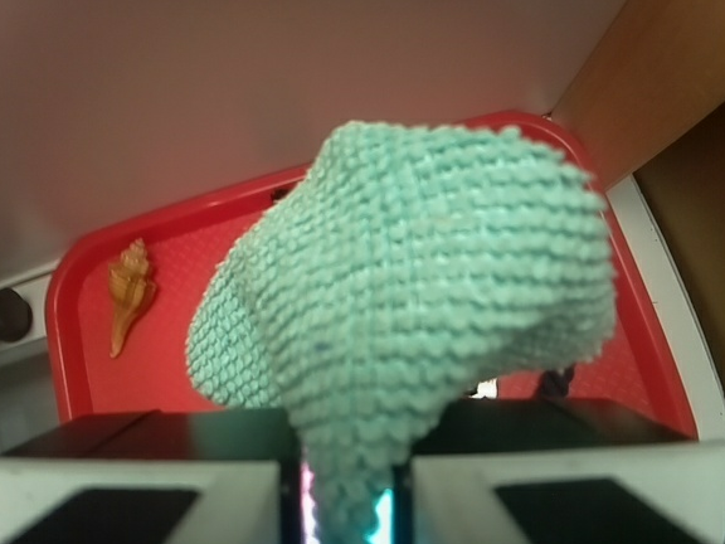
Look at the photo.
Guess how far the surface at (696,15) is from the lens. Report lengths in inches. About 7.3 inches.
depth of the surface at (239,88)
Report lengths in inches. About 8.5 inches.
depth from camera for the red tray seen at (73,343)
Report lengths in inches. About 11.1 inches.
Please report the distance between the lens and the surface at (92,119). Report lengths in inches. About 7.8 inches.
Say which is more distant from the camera: the surface at (629,151) or the surface at (694,29). The surface at (629,151).
Please tell me the depth of the surface at (705,163) as seen from the camera. Report lengths in inches. About 10.6 inches.
